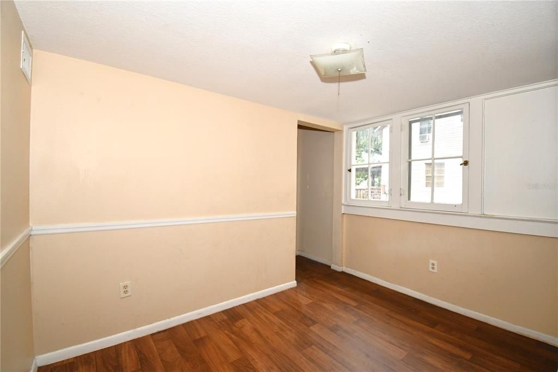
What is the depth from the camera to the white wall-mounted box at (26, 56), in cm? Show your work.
Opposite edges: (26, 34), (26, 78)
Actual span across the line of sight: about 26.7 cm
Apparent span = 78 - 34 = 44 px
Focal length: about 240 px
Distance = focal length * actual span / apparent span = 240 * 26.7 / 44 = 145.6 cm
